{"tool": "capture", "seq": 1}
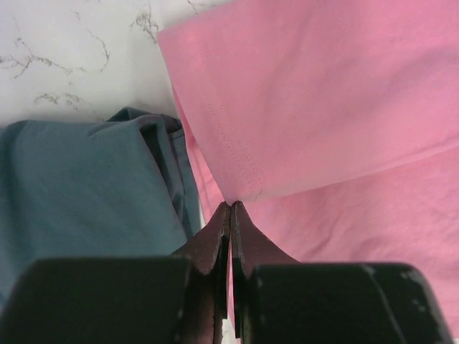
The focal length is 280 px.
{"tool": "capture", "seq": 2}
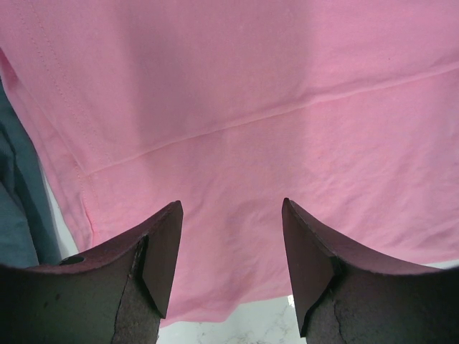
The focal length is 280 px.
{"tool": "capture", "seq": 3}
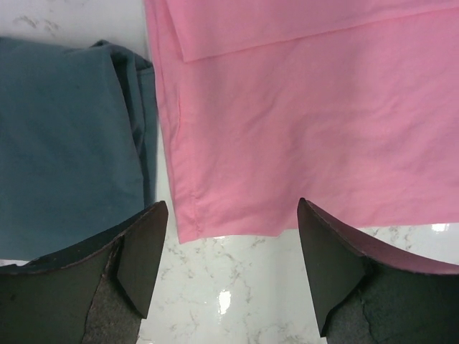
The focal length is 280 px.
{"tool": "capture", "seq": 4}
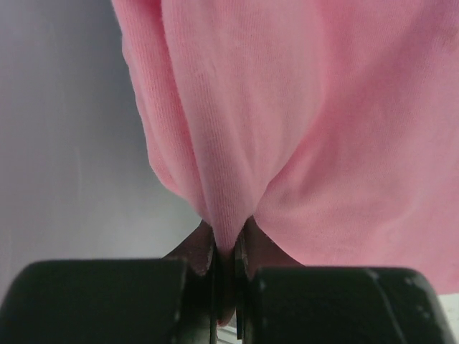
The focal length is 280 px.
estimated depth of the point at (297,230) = 18 cm.
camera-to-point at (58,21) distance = 16 cm.
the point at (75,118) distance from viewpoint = 18 cm.
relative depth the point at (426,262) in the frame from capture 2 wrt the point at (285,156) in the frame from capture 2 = 8 cm.
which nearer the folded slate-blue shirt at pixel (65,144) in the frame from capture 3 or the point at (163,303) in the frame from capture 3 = The folded slate-blue shirt at pixel (65,144) in the frame from capture 3.
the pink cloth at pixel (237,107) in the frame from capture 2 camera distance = 19 cm.
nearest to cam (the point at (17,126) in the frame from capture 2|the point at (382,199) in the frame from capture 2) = The point at (17,126) in the frame from capture 2.
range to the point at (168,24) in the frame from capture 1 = 20 cm.
